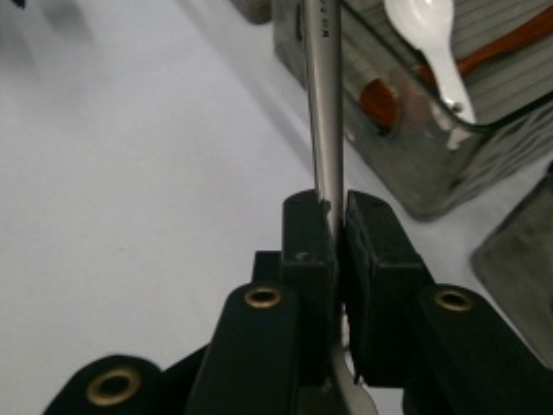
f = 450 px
[INFO] larger camera distance pixel (243, 151) or the metal utensil at (323, 70): pixel (243, 151)
[INFO] pixel (457, 319) camera depth (cm): 6.3
[INFO] pixel (235, 91) depth from viewpoint (cm): 26.8
